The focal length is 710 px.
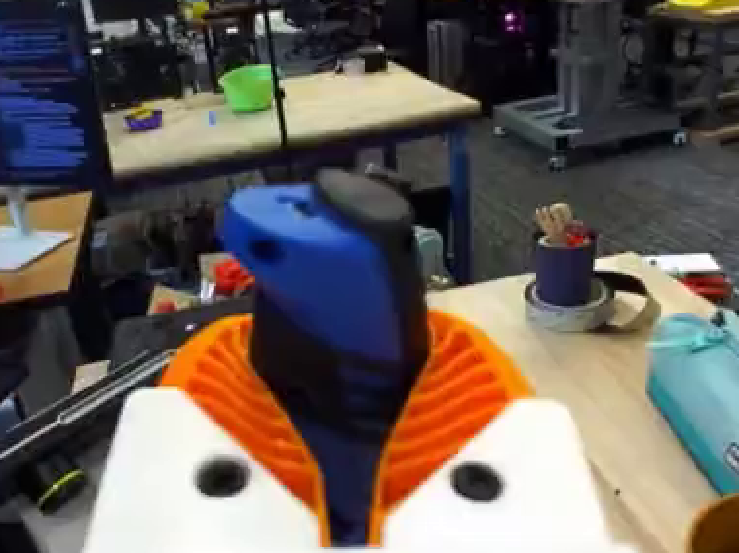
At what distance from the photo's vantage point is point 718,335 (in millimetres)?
668

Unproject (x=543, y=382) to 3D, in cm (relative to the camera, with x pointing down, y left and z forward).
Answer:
(11.2, -18.2, 76.6)

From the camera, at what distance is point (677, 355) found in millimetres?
677

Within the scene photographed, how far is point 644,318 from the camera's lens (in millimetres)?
849

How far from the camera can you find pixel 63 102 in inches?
45.36

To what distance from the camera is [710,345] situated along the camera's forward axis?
661 mm

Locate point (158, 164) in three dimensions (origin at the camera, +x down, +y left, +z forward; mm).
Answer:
(-255, 479, 1594)

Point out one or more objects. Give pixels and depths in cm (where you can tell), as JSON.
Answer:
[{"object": "blue screwdriver", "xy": [328, 291]}, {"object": "teal zip pouch", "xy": [738, 417], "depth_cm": 59.7}]

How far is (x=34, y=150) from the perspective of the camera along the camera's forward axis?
118.8 cm

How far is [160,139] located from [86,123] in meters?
0.621

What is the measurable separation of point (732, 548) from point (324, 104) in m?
1.666

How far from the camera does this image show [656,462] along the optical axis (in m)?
0.648

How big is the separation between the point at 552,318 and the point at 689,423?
22.6 centimetres

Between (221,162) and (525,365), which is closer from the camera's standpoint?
(525,365)

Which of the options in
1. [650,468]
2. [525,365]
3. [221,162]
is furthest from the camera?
[221,162]

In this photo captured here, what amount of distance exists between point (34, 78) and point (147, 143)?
610mm

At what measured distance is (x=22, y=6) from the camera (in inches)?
43.15
